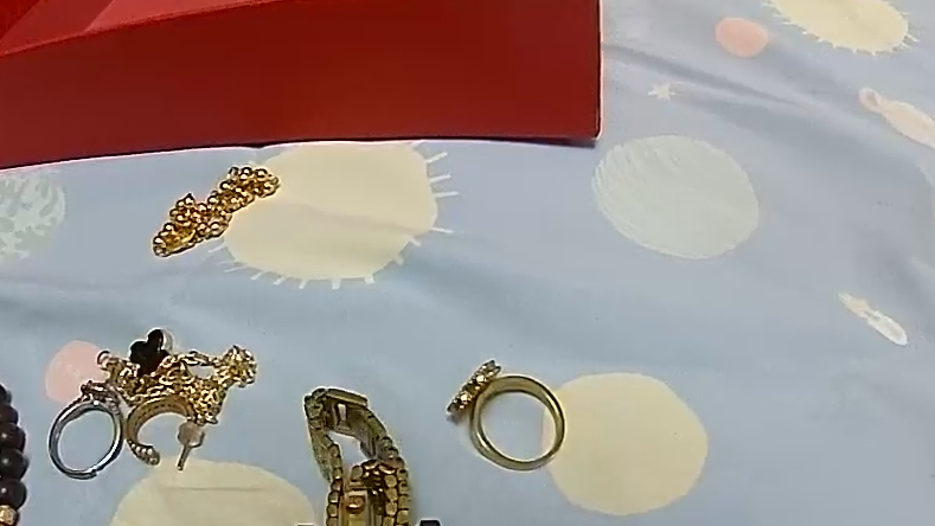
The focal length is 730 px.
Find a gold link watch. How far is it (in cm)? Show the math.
Pixel: (365, 524)
Edges: (325, 512), (411, 502)
Size in the image = √((411 − 325)² + (512 − 502)²) = 87 px
Actual size ≈ 1.7 cm
Distance from the camera = focal length × actual size ÷ size in the image = 730 × 1.7 ÷ 87 = 14.3 cm
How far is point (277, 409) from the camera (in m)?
0.162
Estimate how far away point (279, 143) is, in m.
0.218
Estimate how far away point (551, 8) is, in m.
0.159
